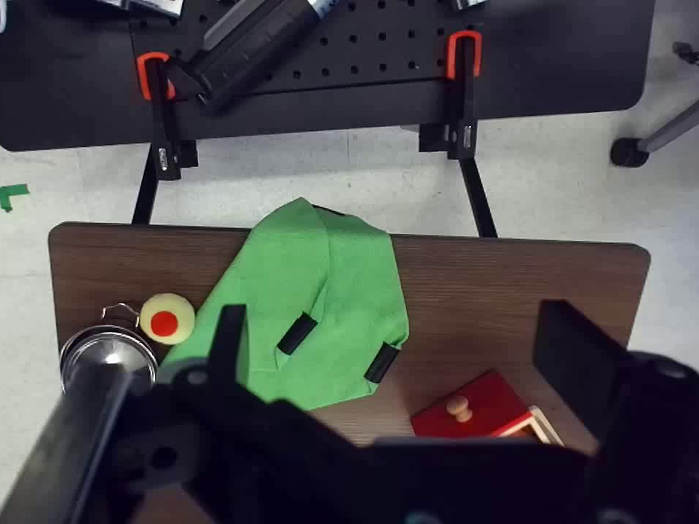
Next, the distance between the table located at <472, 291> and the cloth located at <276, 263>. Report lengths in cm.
21
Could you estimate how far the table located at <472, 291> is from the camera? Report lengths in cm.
59
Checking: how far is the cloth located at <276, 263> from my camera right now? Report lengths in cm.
56
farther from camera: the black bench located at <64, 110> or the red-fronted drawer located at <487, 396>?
red-fronted drawer
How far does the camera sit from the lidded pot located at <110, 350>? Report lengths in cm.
55
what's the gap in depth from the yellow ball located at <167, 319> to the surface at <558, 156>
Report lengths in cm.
76
